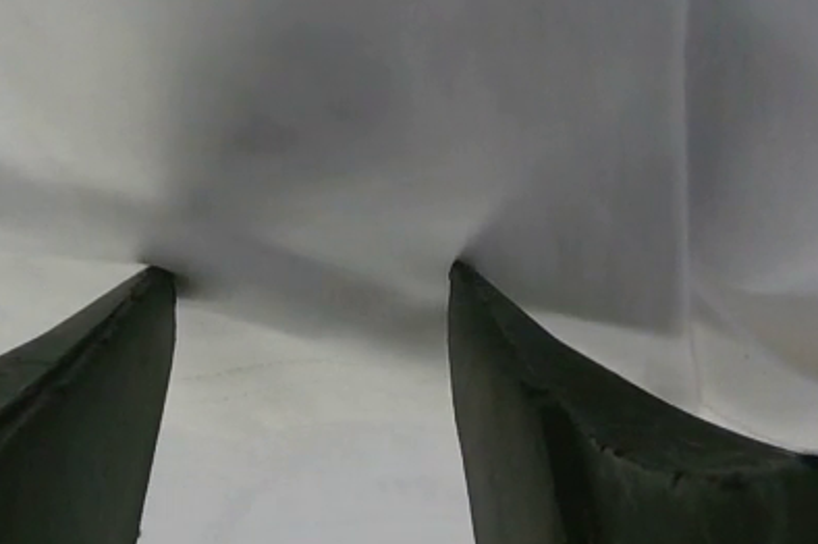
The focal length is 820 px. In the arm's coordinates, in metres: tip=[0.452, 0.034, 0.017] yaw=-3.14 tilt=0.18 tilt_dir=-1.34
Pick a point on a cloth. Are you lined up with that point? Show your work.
Cloth: pixel (306, 1)
Going straight down, the gripper lands at: (311, 261)
Gap right in the image ≈ 0.000 m
Gap up in the image ≈ 0.055 m
Image right, in the arm's axes = (cos(yaw), sin(yaw)) = (cos(-3.14), sin(-3.14)) = (-1.000, -0.002)
Image up, in the arm's axes = (-sin(yaw), cos(yaw)) = (0.002, -1.000)
Move = gap right * image right + gap up * image up = 0.000 * (-1.000, -0.002) + 0.055 * (0.002, -1.000) = (0.000, -0.055) m
Goal = tip + move = (0.452, 0.034) + (0.000, -0.055) = (0.452, -0.021) m
Length of the move = sqrt(0.000^2 + (-0.055)^2) = 0.055 m
Lined up (within 0.02 m)? 0.055 >= 0.02, so no
